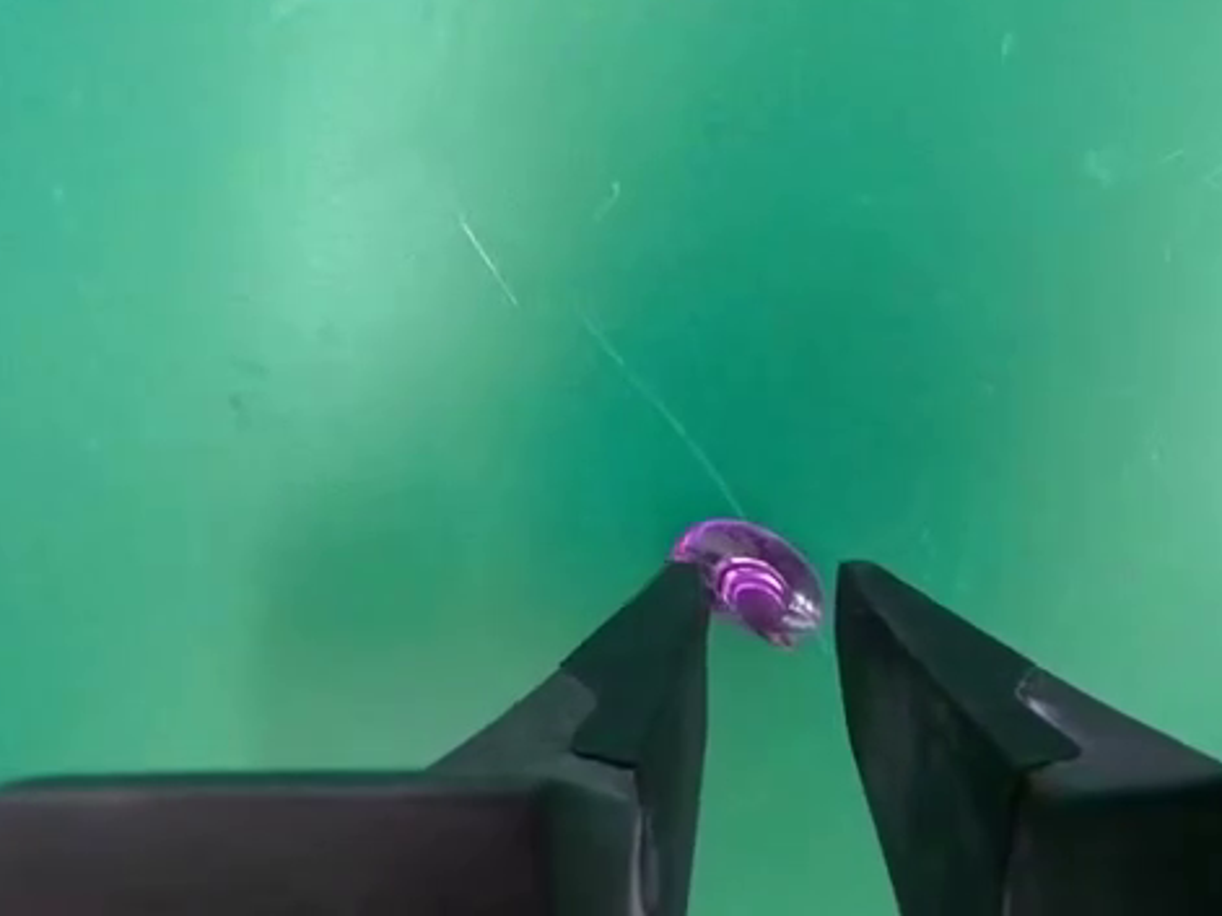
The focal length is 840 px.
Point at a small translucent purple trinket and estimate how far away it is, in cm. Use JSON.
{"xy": [756, 569], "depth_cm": 11.6}
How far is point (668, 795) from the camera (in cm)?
6.9
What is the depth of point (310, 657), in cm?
11.5
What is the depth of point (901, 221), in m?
0.119
